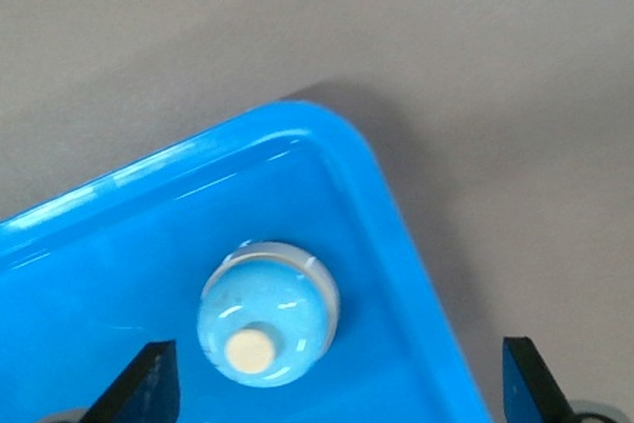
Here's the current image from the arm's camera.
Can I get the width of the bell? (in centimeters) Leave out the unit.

6.3

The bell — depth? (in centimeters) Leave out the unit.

23.2

